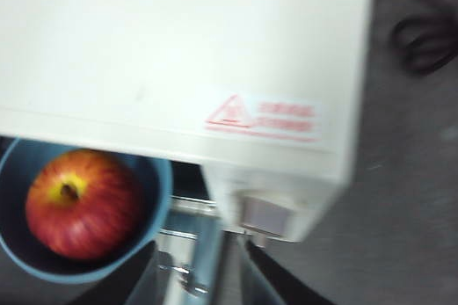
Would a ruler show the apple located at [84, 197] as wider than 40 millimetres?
yes

